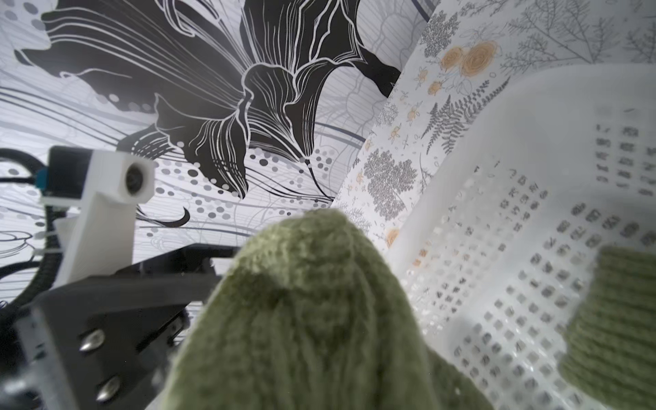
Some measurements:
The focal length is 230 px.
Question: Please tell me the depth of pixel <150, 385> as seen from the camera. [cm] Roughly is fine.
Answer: 6 cm, roughly.

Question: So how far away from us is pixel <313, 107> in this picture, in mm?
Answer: The depth is 447 mm.

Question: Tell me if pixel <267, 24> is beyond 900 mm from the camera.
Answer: No.

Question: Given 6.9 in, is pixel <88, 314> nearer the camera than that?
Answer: Yes.

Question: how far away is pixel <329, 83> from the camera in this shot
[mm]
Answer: About 435 mm from the camera.

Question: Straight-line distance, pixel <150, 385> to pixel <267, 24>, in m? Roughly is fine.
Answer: Just about 0.43 m.

